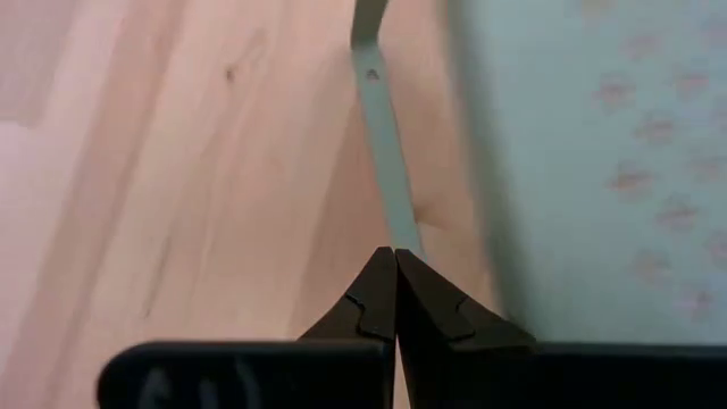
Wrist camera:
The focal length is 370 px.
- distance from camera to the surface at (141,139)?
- 176 mm
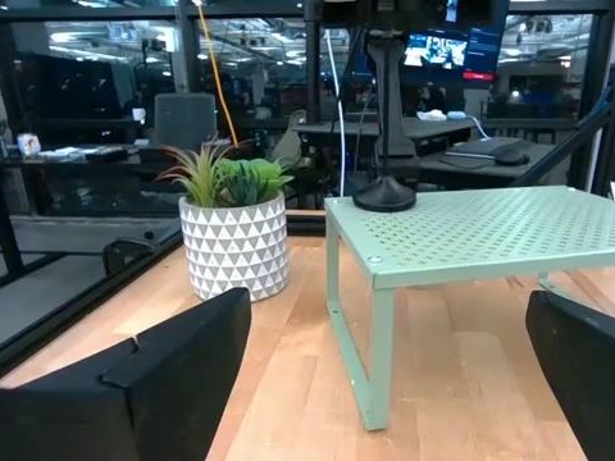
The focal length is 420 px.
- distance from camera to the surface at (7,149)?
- 2299 mm
